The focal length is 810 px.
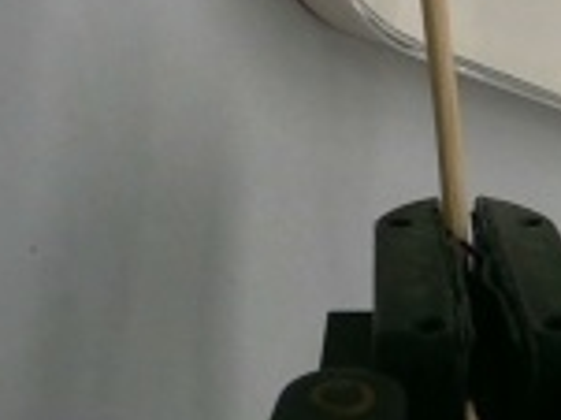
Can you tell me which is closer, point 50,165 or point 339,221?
point 50,165

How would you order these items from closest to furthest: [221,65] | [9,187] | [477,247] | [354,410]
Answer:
[354,410] → [477,247] → [9,187] → [221,65]

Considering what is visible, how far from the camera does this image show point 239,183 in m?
0.13

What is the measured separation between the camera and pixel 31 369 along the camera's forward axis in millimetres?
112

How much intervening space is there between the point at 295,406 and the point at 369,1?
0.334 ft

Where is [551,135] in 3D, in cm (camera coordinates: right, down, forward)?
(6.7, -1.8, 19.2)

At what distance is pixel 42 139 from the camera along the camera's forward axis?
0.11 metres

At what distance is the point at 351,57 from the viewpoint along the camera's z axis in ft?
0.49

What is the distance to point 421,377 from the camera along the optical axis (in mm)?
72

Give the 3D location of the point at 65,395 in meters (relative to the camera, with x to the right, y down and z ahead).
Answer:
(-0.029, 0.025, 0.115)

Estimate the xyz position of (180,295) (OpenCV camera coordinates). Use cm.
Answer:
(-1.5, 1.3, 12.6)

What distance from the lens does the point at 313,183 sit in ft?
0.47

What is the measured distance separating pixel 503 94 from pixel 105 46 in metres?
0.10

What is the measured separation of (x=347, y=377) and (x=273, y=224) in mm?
70

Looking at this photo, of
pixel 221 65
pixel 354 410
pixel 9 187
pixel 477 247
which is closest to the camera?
pixel 354 410

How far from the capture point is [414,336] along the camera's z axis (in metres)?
0.07

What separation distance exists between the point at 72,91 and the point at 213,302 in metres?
0.04

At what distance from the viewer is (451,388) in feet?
0.24

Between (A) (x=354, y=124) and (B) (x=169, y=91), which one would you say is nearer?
(B) (x=169, y=91)

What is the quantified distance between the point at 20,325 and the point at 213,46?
0.05 meters

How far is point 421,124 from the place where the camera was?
162 mm
